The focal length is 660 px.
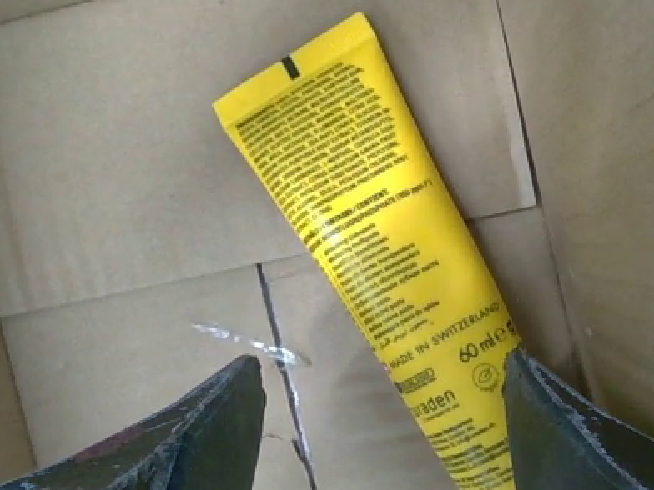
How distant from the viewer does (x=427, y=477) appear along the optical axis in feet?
0.580

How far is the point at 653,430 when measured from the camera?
0.116m

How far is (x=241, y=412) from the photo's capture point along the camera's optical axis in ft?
0.403

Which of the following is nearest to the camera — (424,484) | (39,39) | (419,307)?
(419,307)

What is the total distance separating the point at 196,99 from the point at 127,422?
94mm

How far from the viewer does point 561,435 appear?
3.76 inches

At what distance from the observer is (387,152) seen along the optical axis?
0.160 m

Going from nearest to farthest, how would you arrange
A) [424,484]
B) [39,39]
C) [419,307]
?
[419,307] < [424,484] < [39,39]

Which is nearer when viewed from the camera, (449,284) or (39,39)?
(449,284)

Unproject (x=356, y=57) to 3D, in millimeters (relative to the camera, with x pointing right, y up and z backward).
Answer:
(8, 47, -166)

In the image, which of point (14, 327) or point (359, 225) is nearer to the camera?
point (359, 225)

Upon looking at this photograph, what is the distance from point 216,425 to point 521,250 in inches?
3.95

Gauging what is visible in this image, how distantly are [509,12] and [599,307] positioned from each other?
0.249 feet

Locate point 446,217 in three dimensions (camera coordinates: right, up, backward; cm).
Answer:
(2.9, 0.7, -15.7)

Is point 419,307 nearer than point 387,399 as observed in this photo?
Yes

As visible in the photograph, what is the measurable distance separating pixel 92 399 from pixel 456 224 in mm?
117

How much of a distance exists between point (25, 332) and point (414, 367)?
0.390 ft

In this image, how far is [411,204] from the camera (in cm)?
15.6

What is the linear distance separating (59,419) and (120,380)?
0.023m

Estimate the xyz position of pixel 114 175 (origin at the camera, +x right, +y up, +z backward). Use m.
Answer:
(-0.060, 0.019, -0.194)

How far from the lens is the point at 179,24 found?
0.191 m

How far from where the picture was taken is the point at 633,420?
12.8 centimetres

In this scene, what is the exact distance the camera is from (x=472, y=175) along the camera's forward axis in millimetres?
174
